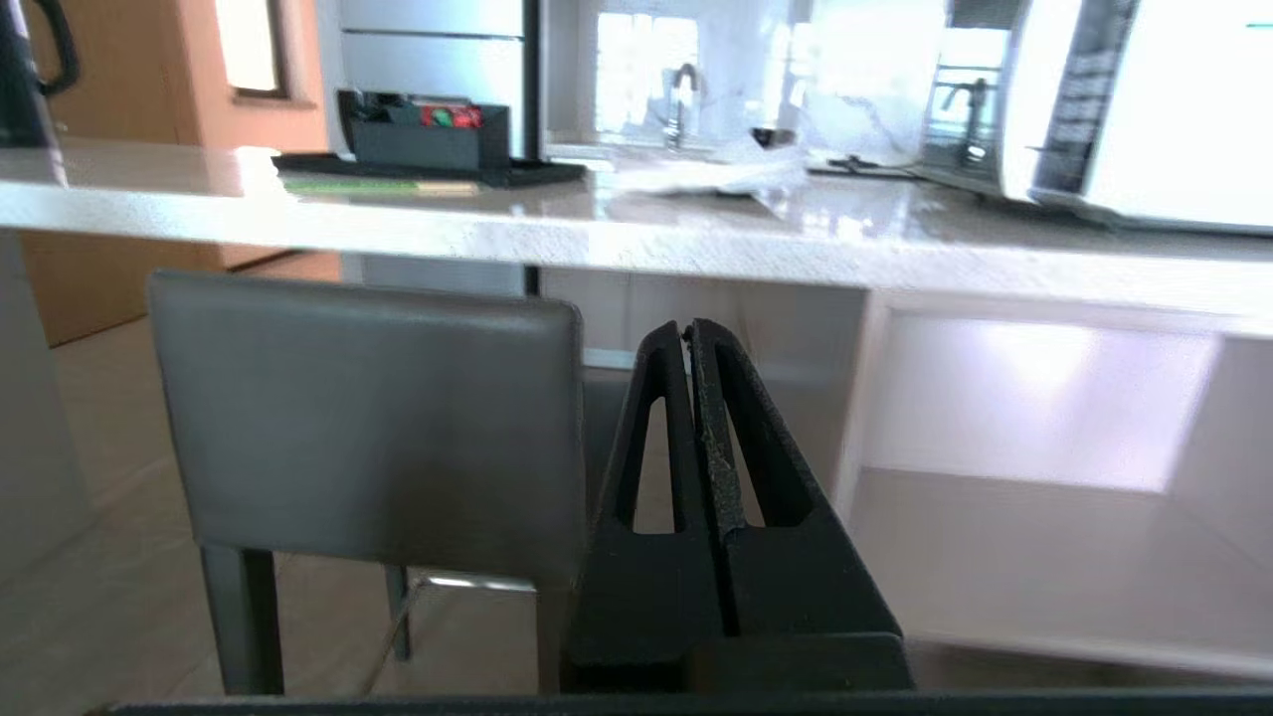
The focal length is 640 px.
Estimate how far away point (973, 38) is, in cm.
80.3
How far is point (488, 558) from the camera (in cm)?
56.8
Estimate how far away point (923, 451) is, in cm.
95.5
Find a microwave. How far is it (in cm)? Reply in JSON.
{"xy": [1098, 115], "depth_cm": 60.5}
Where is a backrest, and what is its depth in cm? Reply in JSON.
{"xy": [378, 414], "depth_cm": 52.9}
